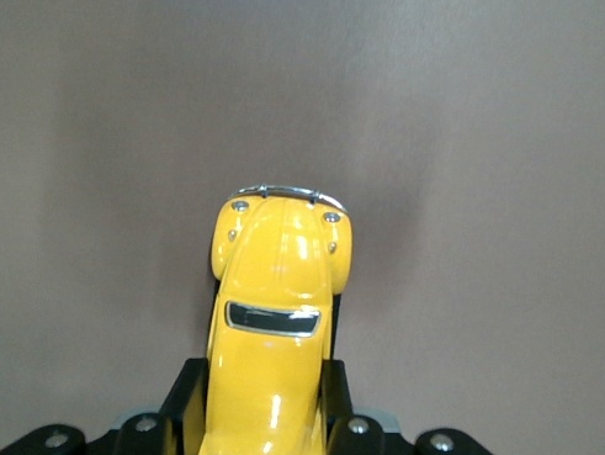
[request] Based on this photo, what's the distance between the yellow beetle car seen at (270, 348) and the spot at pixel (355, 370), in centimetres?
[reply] 4.5 cm
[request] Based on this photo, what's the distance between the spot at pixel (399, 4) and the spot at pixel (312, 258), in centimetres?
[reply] 9.4 cm
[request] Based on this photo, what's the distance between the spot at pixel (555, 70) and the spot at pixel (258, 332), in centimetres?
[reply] 13.7 cm
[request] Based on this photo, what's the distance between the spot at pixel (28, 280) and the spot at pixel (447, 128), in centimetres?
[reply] 15.8 cm
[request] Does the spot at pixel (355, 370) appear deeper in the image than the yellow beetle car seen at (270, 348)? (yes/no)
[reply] Yes
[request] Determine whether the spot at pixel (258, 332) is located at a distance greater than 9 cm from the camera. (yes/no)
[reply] Yes
